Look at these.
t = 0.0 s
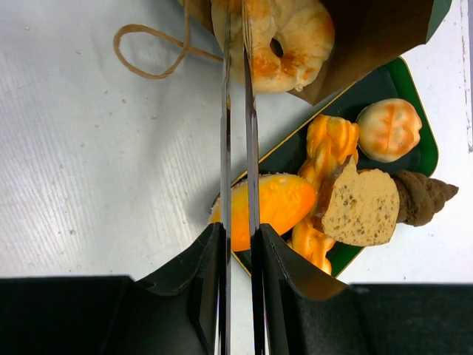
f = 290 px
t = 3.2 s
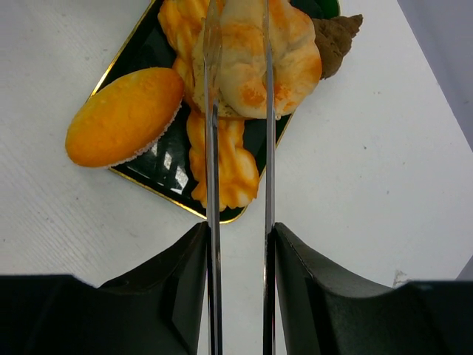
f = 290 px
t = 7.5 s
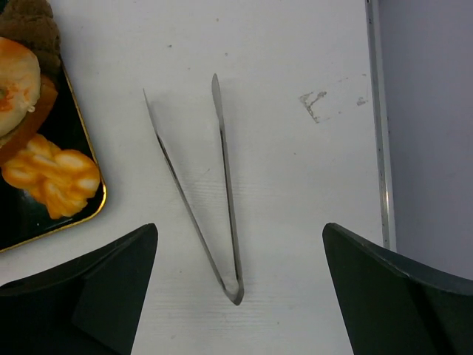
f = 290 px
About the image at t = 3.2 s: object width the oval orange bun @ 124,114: 6.0 cm
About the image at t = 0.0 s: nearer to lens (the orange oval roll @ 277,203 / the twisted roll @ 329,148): the orange oval roll
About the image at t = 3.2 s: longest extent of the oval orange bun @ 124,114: 11.3 cm
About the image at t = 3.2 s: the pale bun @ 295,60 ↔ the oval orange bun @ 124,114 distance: 15.3 cm
